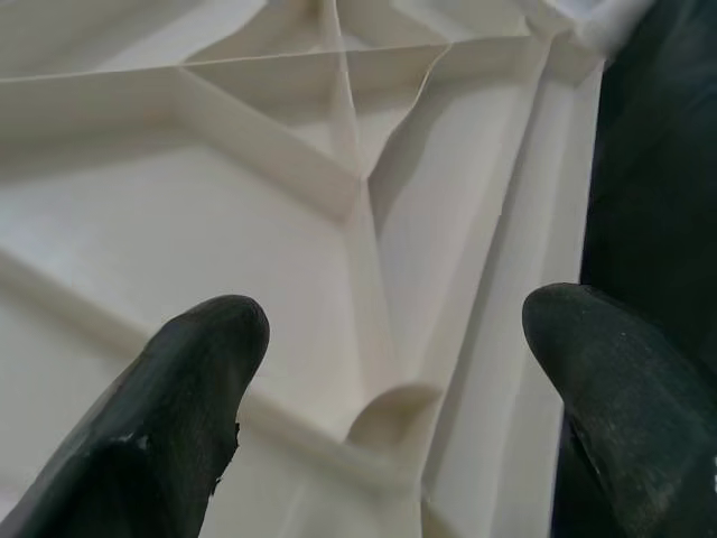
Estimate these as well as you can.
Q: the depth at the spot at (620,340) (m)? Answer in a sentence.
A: The spot at (620,340) has a depth from the camera of 0.072m.
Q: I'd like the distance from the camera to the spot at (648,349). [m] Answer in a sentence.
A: The spot at (648,349) has a depth from the camera of 0.067m.
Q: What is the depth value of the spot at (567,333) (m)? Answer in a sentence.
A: The depth of the spot at (567,333) is 0.086m.
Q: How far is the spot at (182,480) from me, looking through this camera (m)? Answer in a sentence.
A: Looking through the camera, the spot at (182,480) is about 0.062m away.
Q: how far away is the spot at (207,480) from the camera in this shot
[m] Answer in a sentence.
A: In this image, the depth of the spot at (207,480) is roughly 0.069m.
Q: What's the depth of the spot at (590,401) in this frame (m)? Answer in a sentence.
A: The spot at (590,401) appears at a camera distance of 0.077m.
